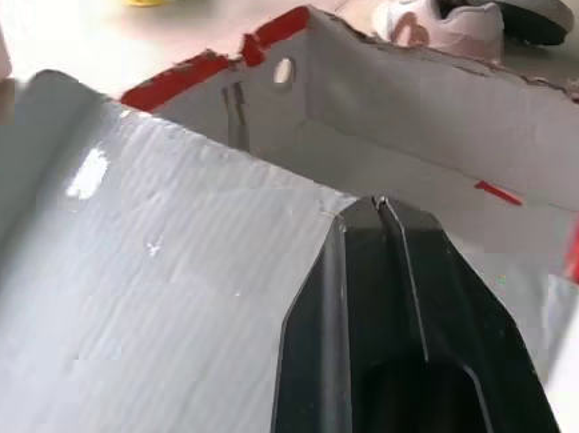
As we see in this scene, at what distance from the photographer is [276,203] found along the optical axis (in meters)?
0.142

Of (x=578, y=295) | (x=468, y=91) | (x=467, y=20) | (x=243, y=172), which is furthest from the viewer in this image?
(x=467, y=20)

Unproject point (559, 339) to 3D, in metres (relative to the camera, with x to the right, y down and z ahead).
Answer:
(0.057, 0.026, 0.107)

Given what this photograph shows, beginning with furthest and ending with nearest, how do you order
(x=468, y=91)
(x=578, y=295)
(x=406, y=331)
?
(x=468, y=91) → (x=578, y=295) → (x=406, y=331)

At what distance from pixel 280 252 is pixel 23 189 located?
9.2cm

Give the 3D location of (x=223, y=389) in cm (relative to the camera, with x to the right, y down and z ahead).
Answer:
(-1.5, 4.0, 12.5)

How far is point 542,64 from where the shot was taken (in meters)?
0.405

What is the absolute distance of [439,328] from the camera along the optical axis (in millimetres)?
61

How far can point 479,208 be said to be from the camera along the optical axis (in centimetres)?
27.0

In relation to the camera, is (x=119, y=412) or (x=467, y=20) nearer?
(x=119, y=412)

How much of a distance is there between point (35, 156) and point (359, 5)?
422mm

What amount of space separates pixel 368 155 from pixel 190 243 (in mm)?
185

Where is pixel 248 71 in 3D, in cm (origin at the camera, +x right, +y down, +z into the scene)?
(-2.0, -7.4, 26.7)

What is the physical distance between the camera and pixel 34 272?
0.163m

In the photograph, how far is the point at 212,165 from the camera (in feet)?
0.510

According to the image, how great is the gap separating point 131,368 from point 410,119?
0.210 metres

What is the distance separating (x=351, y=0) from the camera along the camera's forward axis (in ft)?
1.730

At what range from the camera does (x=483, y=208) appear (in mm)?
270

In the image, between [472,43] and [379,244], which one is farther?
[472,43]

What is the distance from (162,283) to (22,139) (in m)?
0.073

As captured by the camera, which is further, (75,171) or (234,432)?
(75,171)

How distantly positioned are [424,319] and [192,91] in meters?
0.198

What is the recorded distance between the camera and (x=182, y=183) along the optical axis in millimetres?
156
